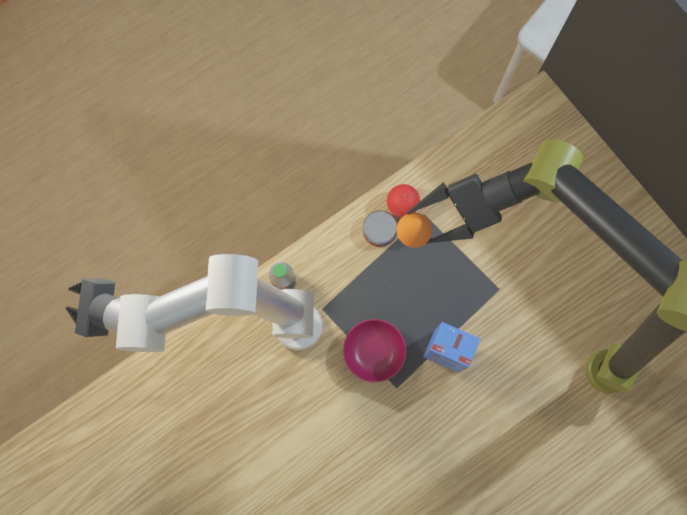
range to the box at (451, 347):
5.4 feet.
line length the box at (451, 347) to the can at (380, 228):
1.2 feet.
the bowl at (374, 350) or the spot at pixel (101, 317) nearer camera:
The spot at pixel (101, 317).
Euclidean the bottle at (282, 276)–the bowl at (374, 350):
0.9 feet.
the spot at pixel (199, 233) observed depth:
9.0 feet.
